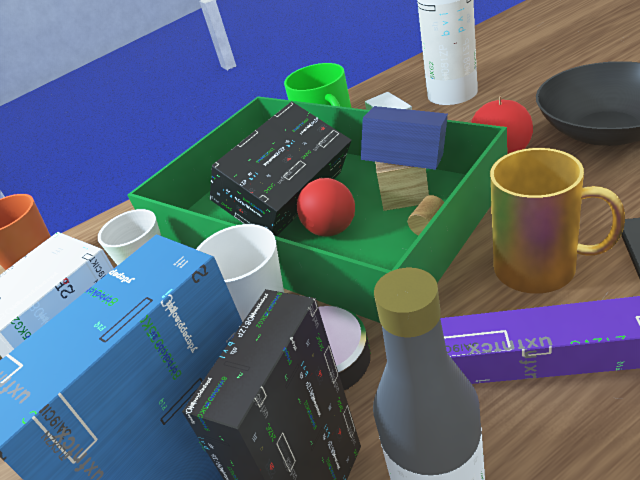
Ranking the cylinder at (x=424, y=213) and the bottle at (x=423, y=387) by depth, the farther comes out as the cylinder.
From the lens, pixel (x=513, y=176) is about 0.562 m away.
The depth of the box at (x=276, y=399) is 0.338 m.
The camera's distance to the block at (x=403, y=137) comes out to 0.647 m.
